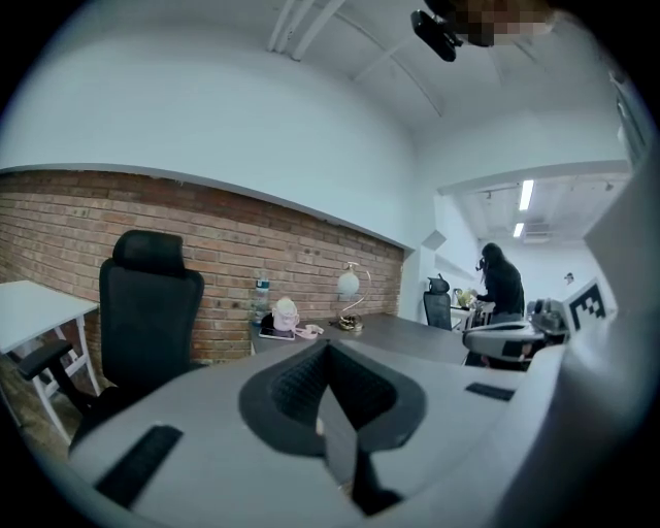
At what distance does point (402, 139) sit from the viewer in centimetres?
148.8

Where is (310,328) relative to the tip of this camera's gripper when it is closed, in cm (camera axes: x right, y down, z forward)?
(-10.2, 28.5, 66.1)

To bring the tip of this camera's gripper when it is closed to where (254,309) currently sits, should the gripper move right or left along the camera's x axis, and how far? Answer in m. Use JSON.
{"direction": "left", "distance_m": 0.392}

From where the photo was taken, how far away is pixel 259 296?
2.430 feet

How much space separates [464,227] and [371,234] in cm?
355.0

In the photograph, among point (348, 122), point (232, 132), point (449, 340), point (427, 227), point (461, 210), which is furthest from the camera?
point (461, 210)

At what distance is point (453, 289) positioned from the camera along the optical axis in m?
2.782

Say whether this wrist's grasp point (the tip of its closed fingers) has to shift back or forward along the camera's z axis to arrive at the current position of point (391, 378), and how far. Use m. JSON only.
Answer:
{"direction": "back", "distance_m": 0.058}

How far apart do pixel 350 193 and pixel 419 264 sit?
102.3 cm

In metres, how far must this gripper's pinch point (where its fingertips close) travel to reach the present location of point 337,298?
1.021

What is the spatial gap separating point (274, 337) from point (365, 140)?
1.552m

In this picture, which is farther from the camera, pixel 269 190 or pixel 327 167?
pixel 327 167

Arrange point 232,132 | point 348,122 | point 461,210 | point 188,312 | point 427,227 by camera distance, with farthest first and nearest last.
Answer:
point 461,210 > point 427,227 > point 348,122 > point 232,132 > point 188,312

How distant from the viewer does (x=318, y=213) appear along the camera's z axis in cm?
91.8

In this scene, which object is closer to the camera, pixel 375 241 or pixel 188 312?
pixel 188 312

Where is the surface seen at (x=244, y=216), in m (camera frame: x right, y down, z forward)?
(-0.454, -0.257, 0.764)

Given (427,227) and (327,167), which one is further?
(427,227)

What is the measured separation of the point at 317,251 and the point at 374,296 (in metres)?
0.693

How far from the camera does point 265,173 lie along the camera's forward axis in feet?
2.261

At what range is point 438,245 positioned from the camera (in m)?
1.604

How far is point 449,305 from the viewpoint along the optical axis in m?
1.424

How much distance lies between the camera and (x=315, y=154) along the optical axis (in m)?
0.842

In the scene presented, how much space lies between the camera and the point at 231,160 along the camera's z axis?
23.29 inches

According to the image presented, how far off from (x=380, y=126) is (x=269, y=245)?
1.611 m

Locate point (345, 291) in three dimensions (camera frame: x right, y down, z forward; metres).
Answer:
(0.098, 0.162, 0.893)

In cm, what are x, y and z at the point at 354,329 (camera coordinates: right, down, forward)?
(14.8, 39.0, 87.1)

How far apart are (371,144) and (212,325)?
1.742m
